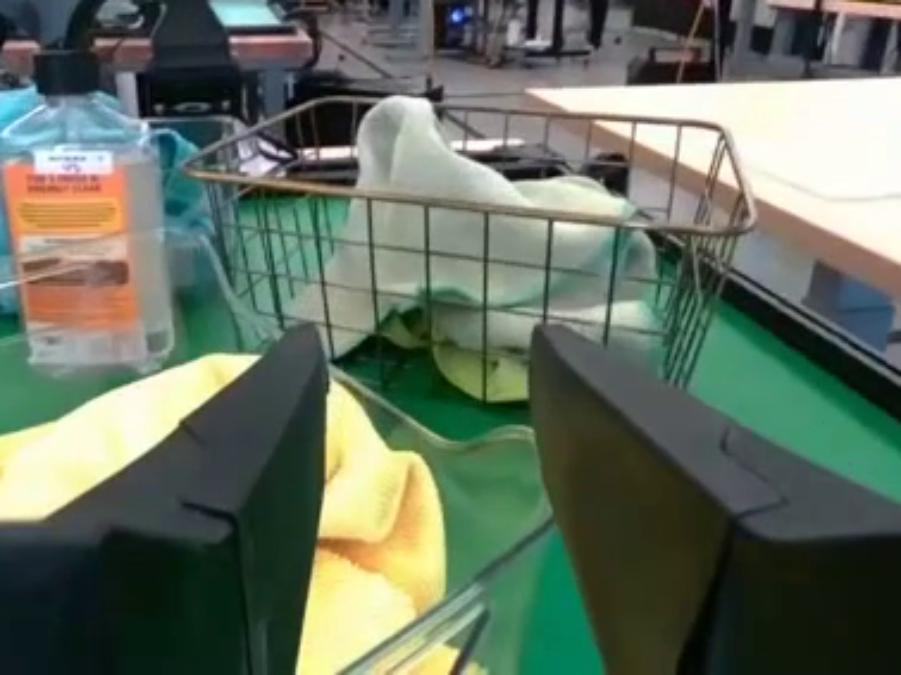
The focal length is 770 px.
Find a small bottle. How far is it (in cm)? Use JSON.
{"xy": [79, 175], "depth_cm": 40.0}
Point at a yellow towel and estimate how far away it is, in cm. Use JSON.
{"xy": [10, 480], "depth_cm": 20.4}
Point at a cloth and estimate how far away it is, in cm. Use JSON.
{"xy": [482, 296], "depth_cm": 37.8}
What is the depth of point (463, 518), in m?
0.336
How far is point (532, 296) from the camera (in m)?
0.376
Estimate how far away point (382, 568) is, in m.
0.221
